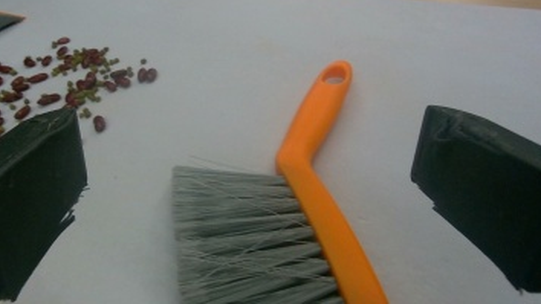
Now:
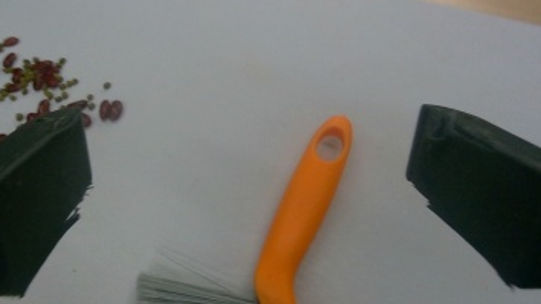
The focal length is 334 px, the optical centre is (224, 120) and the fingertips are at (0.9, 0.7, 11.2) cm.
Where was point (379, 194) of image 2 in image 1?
[382, 113]
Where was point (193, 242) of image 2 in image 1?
[220, 151]
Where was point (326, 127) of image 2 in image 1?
[330, 66]
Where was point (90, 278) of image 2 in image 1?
[130, 180]
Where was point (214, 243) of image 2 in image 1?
[239, 150]
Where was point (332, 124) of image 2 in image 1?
[335, 64]
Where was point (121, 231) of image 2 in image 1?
[156, 149]
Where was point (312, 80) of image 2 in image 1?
[316, 48]
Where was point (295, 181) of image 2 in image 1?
[307, 98]
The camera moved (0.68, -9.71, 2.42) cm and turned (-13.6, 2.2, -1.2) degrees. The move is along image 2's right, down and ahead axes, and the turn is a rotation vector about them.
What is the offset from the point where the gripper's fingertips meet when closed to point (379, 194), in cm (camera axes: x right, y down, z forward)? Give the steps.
In image 1: (382, 113)
Lens distortion: small
Corrected for the turn = (382, 113) rotated by (13.6, -2.2, 1.2) degrees = (372, 36)
Disparity in y = 36 − 194 = -158 px
Pixels from centre = 36 − 120 = -84 px
Depth = (focal length × move down − pixels from centre × move ahead) ÷ disparity = (334 × (-9.71) − (-84) × 2.42) ÷ (-158) = (-3243.14 − (-203.28)) ÷ (-158) = -3039.86 ÷ (-158) = 19.2 cm
Right of the camera = (x − centre x) × depth ÷ focal length = (379 − 224) × 19.2 ÷ 334 = 8.9 cm
Down from the camera = (y − centre y) × depth ÷ focal length = (194 − 120) × 19.2 ÷ 334 = 4.3 cm
Offset = (right, down, depth) − fingertips = (8.9, 4.3, 19.2) − (0.9, 0.7, 11.2) = (8.0, 3.6, 8.0) cm
Would closing now pinch that exact spot? no
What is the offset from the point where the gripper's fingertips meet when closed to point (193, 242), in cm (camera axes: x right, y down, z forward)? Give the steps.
In image 1: (220, 151)
Lens distortion: small
Corrected for the turn = (220, 151) rotated by (13.6, -2.2, 1.2) degrees = (207, 71)
Disparity in y = 71 − 242 = -171 px
Pixels from centre = 71 − 120 = -49 px
Depth = (focal length × move down − pixels from centre × move ahead) ÷ disparity = (334 × (-9.71) − (-49) × 2.42) ÷ (-171) = (-3243.14 − (-118.58)) ÷ (-171) = -3124.56 ÷ (-171) = 18.3 cm
Right of the camera = (x − centre x) × depth ÷ focal length = (193 − 224) × 18.3 ÷ 334 = -1.7 cm
Down from the camera = (y − centre y) × depth ÷ focal length = (242 − 120) × 18.3 ÷ 334 = 6.7 cm
Offset = (right, down, depth) − fingertips = (-1.7, 6.7, 18.3) − (0.9, 0.7, 11.2) = (-2.6, 6.0, 7.1) cm
Would closing now pinch that exact spot? no
